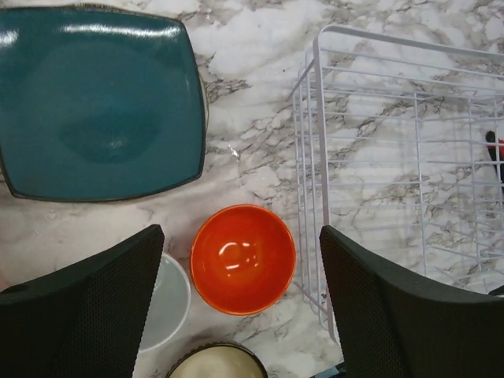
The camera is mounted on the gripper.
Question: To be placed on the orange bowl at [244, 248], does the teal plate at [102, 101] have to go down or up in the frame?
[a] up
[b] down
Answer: b

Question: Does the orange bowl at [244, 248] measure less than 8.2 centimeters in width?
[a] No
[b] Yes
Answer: a

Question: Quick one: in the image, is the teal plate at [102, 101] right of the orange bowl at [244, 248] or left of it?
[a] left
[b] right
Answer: a

